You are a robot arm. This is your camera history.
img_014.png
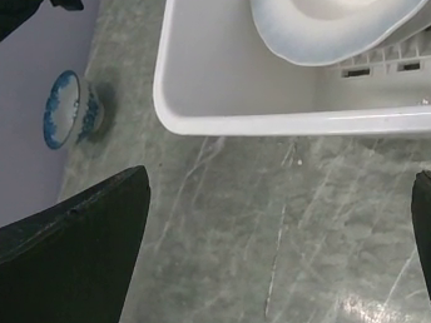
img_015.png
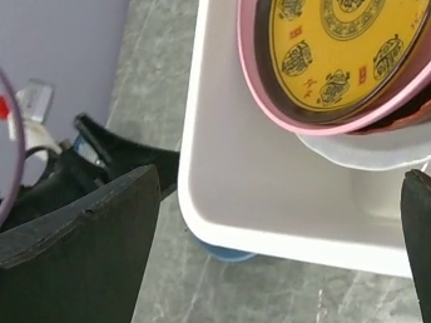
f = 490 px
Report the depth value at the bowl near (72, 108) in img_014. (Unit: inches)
31.3

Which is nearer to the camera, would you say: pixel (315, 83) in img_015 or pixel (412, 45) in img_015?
pixel (412, 45) in img_015

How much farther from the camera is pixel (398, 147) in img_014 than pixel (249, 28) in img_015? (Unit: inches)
2.3

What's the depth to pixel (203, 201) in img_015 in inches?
12.0

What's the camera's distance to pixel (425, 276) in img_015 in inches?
4.6

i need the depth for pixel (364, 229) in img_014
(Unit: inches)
15.5

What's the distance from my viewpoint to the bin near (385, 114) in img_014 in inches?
7.9

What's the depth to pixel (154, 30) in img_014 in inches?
27.6

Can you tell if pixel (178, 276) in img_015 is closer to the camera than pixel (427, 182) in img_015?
No

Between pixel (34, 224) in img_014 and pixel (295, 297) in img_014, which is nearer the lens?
pixel (34, 224) in img_014

